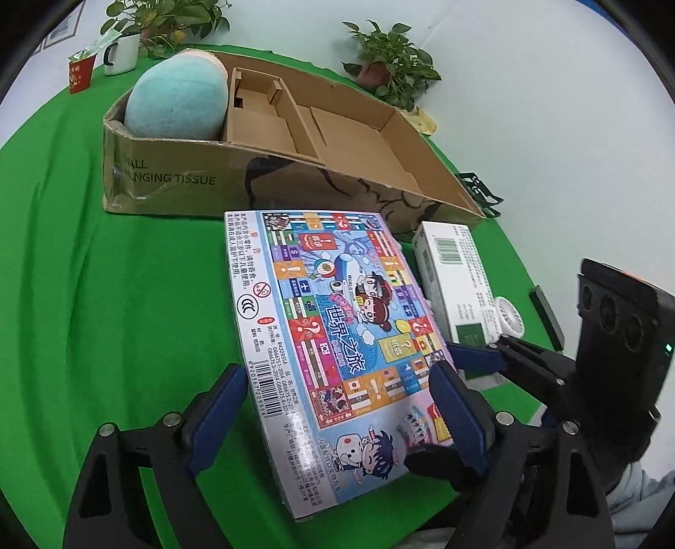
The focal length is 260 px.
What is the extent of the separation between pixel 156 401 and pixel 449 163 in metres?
0.867

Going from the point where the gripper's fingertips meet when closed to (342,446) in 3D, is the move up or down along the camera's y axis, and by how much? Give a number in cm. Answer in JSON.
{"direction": "down", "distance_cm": 4.1}

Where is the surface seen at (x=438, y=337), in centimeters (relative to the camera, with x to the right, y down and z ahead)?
(6.8, 3.0, 16.2)

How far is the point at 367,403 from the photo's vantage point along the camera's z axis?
0.416 ft

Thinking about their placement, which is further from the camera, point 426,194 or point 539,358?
point 426,194

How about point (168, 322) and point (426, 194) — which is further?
point (426, 194)

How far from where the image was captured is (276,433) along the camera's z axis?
106mm

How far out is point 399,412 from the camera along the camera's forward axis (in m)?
0.129

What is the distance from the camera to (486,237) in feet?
1.521

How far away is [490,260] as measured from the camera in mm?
413

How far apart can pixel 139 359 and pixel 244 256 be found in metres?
0.092

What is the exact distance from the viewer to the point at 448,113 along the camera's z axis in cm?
66.7

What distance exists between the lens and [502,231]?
574mm

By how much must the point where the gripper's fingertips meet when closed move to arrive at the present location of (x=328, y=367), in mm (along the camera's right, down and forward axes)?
(-4, 4, 0)

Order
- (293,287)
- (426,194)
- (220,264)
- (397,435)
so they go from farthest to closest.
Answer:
1. (426,194)
2. (220,264)
3. (293,287)
4. (397,435)

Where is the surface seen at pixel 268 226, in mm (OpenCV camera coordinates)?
(-45, -44, 163)

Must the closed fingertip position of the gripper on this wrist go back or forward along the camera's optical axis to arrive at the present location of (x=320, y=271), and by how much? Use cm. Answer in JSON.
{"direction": "forward", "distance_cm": 2.8}

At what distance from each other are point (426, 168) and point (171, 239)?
378 mm

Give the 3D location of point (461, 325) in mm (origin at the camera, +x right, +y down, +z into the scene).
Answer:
(107, 28, 203)

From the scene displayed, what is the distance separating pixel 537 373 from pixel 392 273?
125 millimetres

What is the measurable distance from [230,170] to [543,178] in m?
0.704

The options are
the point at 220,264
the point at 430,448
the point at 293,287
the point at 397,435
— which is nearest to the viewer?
the point at 430,448

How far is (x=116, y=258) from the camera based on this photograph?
13.4cm

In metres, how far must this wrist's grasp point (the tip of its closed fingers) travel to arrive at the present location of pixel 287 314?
0.036

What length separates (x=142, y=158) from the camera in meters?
0.113

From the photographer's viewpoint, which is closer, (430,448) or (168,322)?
(430,448)

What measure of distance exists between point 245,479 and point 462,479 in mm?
113
